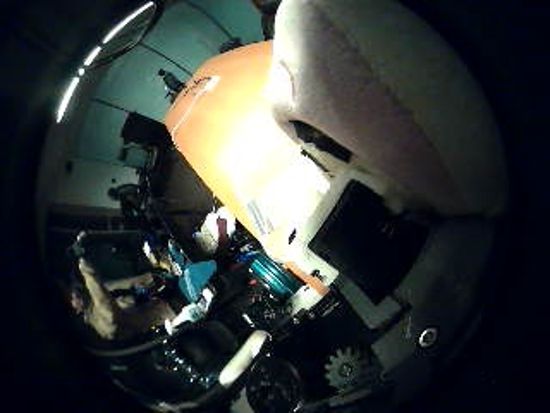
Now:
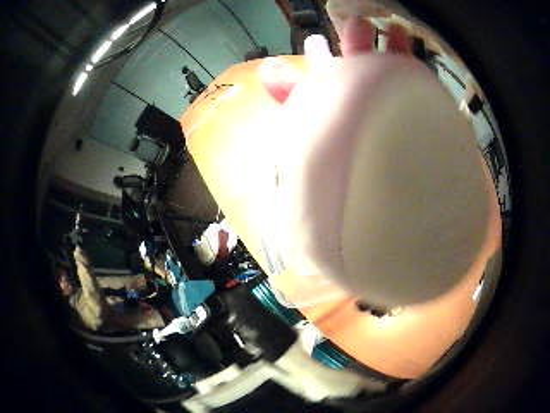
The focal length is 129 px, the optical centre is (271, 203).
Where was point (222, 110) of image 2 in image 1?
[204, 103]
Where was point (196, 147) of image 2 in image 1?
[184, 142]
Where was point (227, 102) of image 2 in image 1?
[208, 94]
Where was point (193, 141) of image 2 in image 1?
[180, 138]
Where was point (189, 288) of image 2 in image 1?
[194, 272]
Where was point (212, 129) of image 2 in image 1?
[196, 122]
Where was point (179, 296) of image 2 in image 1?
[185, 283]
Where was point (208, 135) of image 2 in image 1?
[193, 128]
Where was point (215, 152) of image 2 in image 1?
[202, 142]
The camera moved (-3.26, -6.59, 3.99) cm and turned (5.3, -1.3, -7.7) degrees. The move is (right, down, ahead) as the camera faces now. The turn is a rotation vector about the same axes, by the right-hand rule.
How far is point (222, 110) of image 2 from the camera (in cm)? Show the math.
Same point in image 1: (204, 103)
Lens distortion: too large to triangulate
Depth by eye ≈ 87.1 cm
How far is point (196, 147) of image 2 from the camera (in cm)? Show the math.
Same point in image 1: (184, 142)
Lens distortion: too large to triangulate
Depth by eye ≈ 89.1 cm
